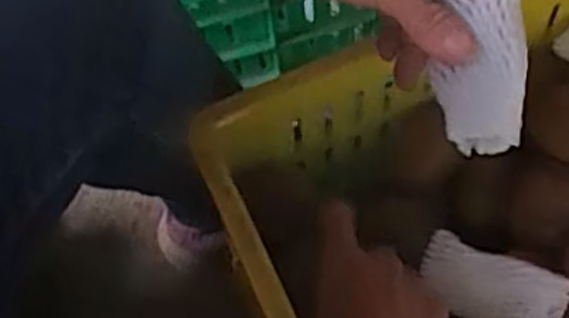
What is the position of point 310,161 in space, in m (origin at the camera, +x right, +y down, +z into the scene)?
(0.019, 0.002, 0.586)

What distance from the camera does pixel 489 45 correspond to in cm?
39.7

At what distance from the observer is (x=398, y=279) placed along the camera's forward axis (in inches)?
18.91

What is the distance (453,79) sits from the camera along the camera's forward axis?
1.341 feet

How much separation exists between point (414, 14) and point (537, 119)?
17.6 cm

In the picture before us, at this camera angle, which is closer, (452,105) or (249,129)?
(452,105)

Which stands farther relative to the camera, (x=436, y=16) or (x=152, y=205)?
(x=152, y=205)

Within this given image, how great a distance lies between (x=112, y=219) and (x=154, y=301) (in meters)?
0.08

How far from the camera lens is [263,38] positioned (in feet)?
2.15

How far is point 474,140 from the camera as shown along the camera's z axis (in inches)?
15.56

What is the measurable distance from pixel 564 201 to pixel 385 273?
0.13 m

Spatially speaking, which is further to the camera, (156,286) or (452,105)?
(156,286)

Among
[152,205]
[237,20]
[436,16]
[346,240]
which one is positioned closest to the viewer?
[436,16]

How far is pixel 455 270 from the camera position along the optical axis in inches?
20.54

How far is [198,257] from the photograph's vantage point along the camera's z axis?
776 mm

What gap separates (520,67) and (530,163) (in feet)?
0.54

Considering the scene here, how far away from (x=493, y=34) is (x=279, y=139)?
17.9cm

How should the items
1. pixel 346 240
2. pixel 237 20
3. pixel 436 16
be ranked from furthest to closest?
pixel 237 20, pixel 346 240, pixel 436 16

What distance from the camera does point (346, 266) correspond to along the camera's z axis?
0.49 m

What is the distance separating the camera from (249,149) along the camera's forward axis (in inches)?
21.15

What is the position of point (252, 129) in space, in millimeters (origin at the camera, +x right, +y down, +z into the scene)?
(-19, -18, 513)

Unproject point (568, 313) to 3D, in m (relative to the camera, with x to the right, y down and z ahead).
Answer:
(0.174, 0.095, 0.503)
